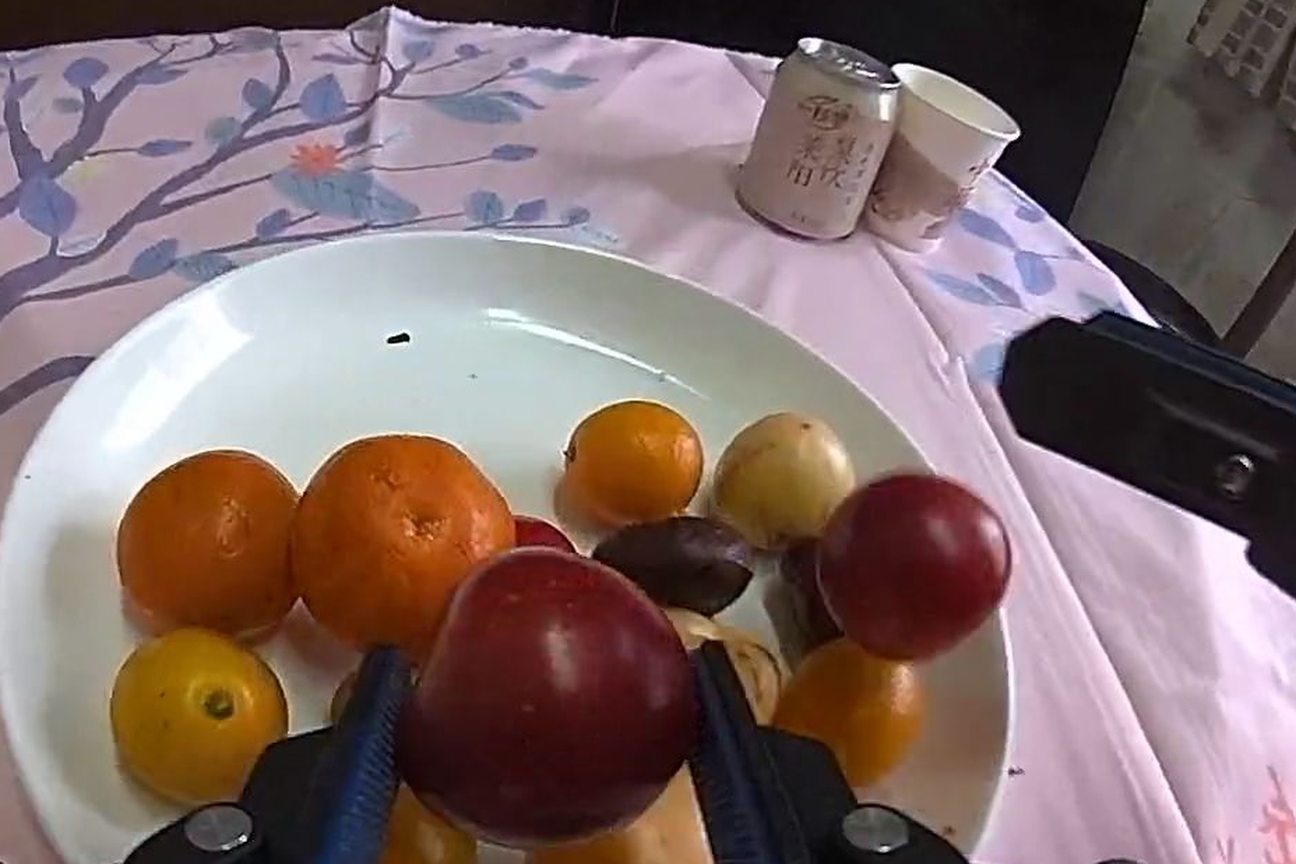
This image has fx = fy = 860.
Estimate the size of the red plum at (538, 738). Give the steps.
Real size ≈ 3.9 cm
Edge pixels: (485, 841), (624, 576)
Size in pixels = √((624 - 485)² + (841 - 576)²) = 299 px
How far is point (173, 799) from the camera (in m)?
0.148
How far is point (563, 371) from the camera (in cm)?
28.2
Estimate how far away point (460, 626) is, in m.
0.104
